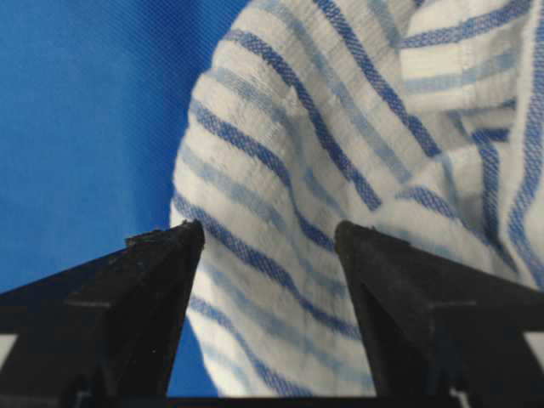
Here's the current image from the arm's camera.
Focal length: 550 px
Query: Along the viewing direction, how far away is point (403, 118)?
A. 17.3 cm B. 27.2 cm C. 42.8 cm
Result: A
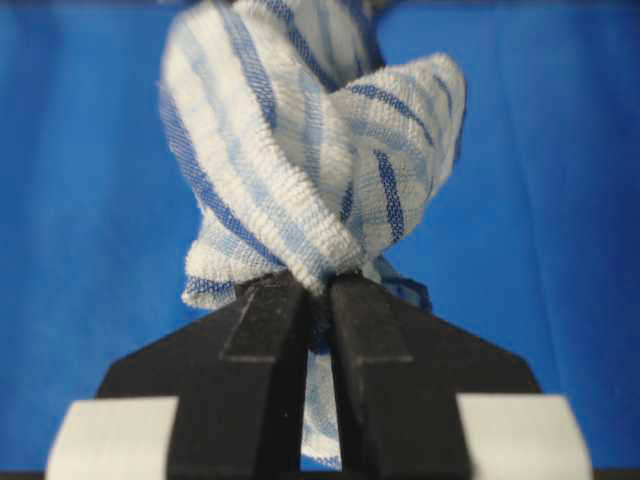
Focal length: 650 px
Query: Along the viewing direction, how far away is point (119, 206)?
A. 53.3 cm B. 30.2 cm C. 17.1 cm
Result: A
